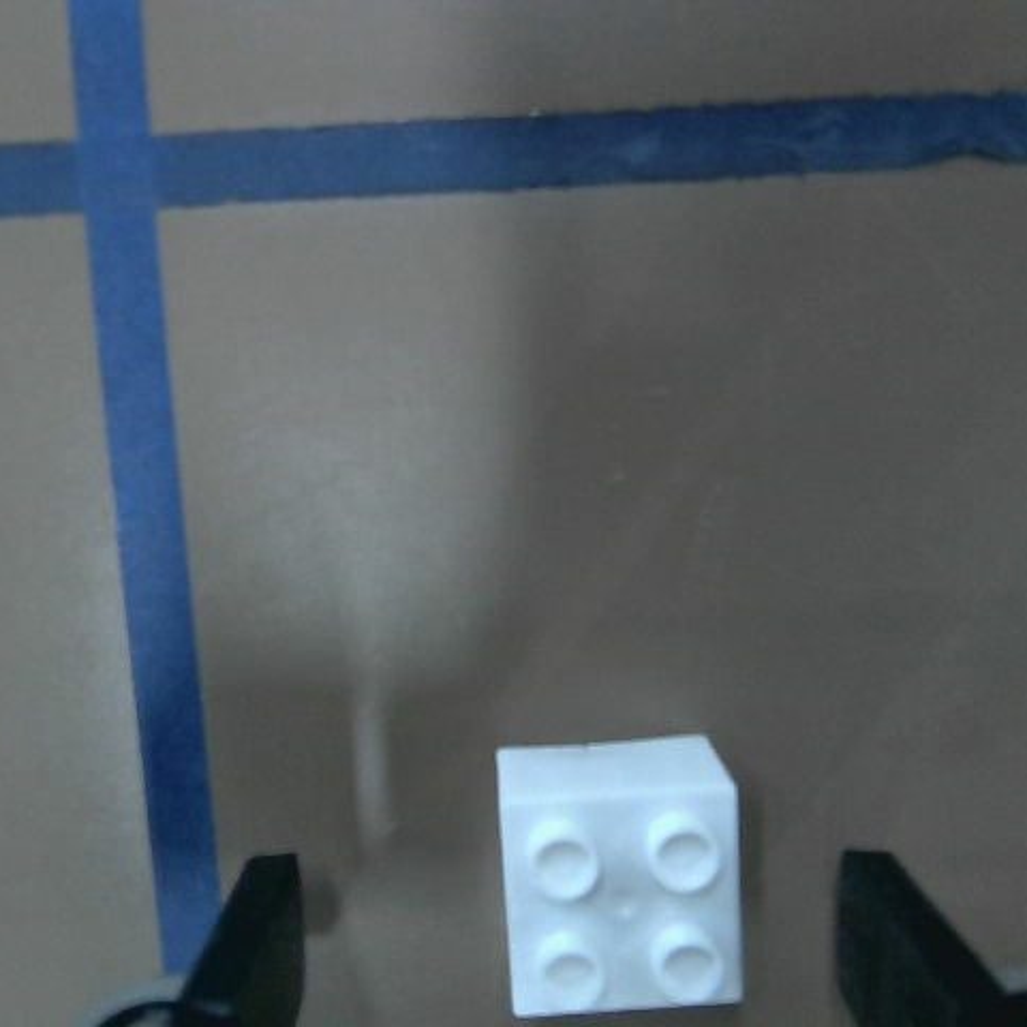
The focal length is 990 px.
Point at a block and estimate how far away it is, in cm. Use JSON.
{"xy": [615, 829], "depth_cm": 13.5}
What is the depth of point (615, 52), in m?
0.138
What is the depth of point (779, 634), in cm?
15.0
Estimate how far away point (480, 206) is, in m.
0.141
